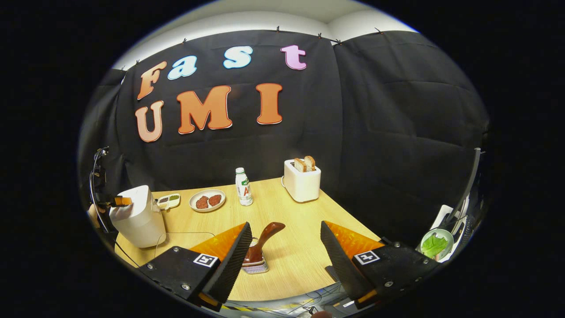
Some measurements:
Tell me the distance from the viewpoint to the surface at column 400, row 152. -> ~58.8 cm
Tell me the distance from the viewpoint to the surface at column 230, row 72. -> ~66.1 cm
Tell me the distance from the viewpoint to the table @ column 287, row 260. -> ~31.8 cm
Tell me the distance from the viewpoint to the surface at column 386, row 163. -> ~67.8 cm
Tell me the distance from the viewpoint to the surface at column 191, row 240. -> ~36.5 cm
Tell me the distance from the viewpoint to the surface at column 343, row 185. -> ~100.3 cm
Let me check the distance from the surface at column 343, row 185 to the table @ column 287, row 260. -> ~82.5 cm
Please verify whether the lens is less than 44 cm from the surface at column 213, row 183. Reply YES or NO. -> NO
